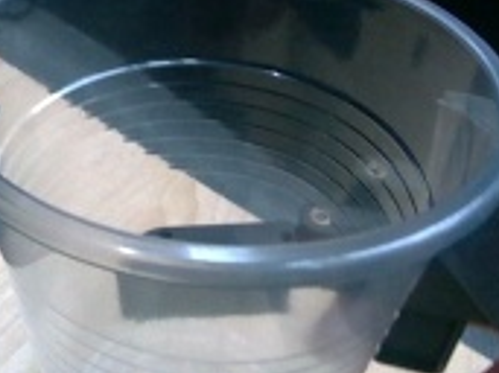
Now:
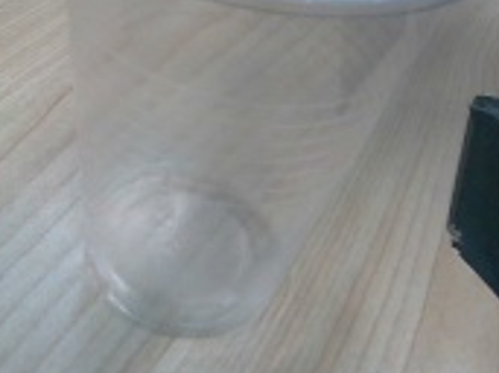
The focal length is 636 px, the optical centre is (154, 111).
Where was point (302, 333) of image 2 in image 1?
out of view
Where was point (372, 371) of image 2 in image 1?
out of view
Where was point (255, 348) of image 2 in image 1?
out of view
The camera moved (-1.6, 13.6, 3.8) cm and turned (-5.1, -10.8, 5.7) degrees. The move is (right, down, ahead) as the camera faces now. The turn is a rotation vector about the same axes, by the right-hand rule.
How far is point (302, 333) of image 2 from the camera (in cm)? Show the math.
Same point in image 1: out of view, so can't triangulate
Depth by eye ≈ 14.4 cm
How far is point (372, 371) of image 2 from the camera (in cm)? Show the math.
Same point in image 1: out of view, so can't triangulate
Depth by eye ≈ 13.9 cm
